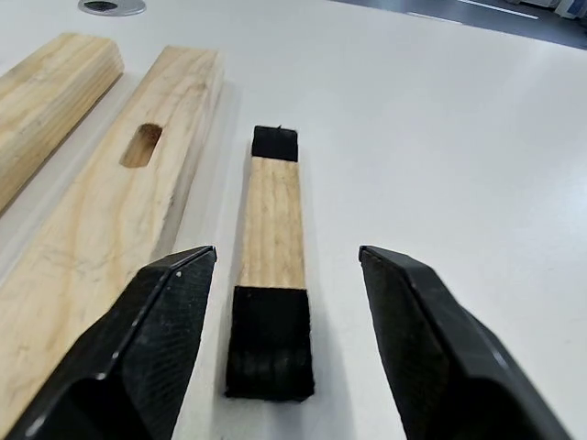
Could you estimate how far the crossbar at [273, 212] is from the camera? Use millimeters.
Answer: roughly 126 mm
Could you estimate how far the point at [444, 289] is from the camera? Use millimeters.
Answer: roughly 65 mm
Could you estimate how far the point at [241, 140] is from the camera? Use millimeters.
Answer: roughly 166 mm
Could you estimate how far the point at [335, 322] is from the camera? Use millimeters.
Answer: roughly 111 mm
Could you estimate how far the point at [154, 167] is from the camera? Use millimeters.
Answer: roughly 114 mm
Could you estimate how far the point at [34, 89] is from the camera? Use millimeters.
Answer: roughly 128 mm
